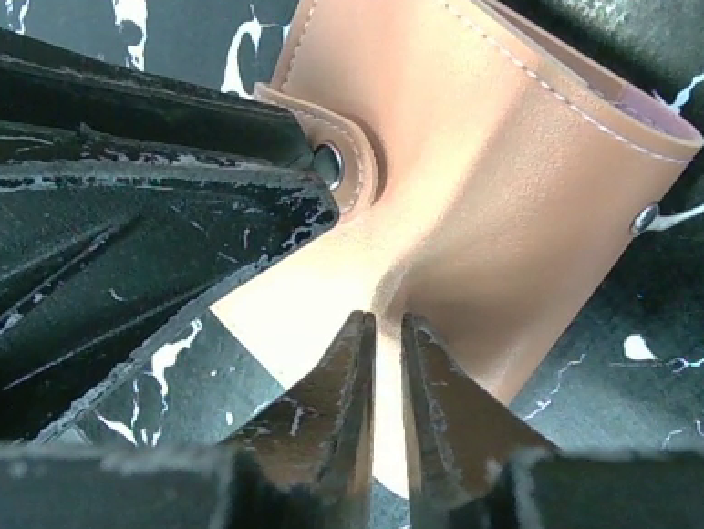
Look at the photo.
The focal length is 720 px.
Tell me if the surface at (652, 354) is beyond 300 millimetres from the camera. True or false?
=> false
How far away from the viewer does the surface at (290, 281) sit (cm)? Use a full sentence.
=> The depth of the surface at (290, 281) is 16.4 centimetres.
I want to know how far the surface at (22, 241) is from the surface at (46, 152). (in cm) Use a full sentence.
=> Going straight from the surface at (22, 241) to the surface at (46, 152) covers 1.6 centimetres.
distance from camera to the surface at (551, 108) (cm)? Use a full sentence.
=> The surface at (551, 108) appears at a camera distance of 11.0 centimetres.
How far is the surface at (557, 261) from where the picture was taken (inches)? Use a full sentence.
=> The surface at (557, 261) is at a depth of 4.8 inches.
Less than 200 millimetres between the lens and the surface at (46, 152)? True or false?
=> true
